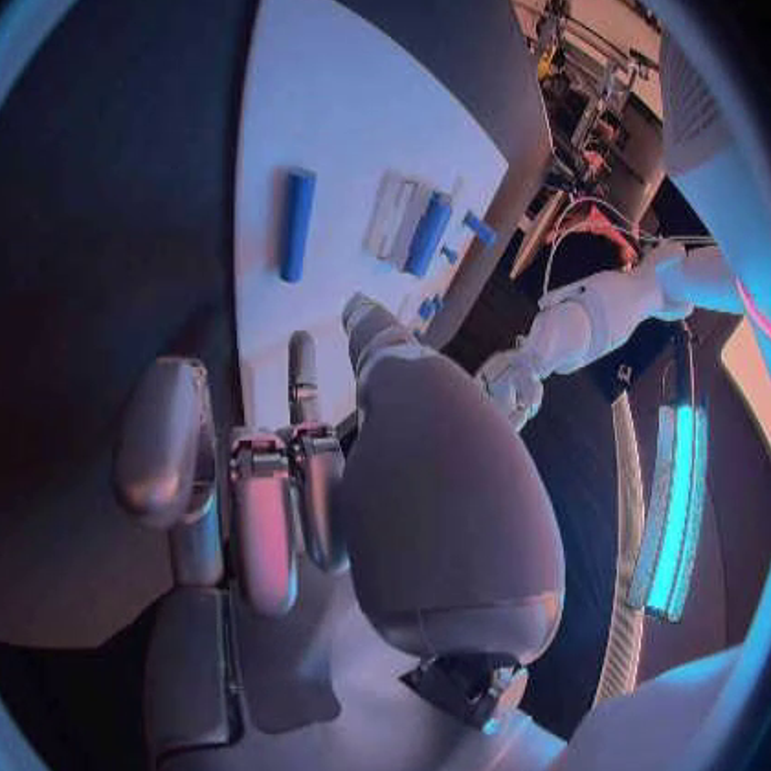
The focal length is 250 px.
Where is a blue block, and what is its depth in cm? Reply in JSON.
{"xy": [298, 184], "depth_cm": 9.6}
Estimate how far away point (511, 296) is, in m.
1.73
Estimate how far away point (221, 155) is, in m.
0.08
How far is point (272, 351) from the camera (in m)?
0.18
